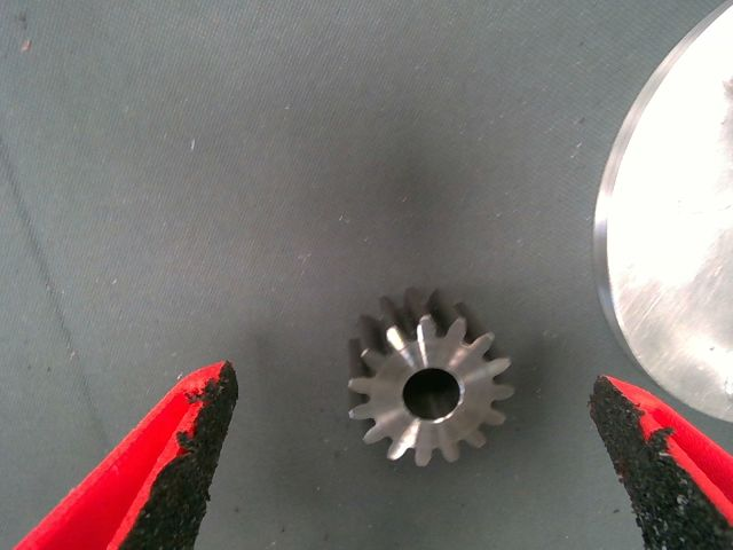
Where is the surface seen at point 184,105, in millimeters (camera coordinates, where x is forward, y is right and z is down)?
(114, -49, -45)

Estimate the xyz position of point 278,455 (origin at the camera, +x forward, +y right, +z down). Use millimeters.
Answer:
(141, -30, 56)

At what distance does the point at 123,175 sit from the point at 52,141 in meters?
0.019

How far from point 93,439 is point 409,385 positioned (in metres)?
0.099

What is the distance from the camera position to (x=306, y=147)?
119 millimetres

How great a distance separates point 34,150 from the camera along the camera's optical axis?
0.376ft

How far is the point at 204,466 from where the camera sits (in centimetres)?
8.0

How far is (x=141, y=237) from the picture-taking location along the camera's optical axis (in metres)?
0.122

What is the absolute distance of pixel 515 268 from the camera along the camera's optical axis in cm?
13.1

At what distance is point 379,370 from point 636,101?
0.102 m

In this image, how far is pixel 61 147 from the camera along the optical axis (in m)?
0.115

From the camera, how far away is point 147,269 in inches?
4.88

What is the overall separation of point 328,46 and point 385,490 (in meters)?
0.135

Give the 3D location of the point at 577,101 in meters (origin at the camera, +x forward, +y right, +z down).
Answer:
(0.121, 0.056, -0.049)

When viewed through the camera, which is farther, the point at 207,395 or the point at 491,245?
the point at 491,245

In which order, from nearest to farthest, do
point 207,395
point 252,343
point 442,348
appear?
1. point 207,395
2. point 442,348
3. point 252,343

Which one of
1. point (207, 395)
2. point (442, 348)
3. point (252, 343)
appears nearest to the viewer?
point (207, 395)

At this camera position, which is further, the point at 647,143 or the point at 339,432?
the point at 339,432

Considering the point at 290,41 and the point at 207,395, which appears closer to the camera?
the point at 207,395

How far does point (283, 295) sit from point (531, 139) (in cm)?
8.2

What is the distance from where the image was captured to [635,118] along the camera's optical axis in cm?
12.0

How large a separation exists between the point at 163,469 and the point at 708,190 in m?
0.149

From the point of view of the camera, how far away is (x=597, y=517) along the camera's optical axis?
0.157 m
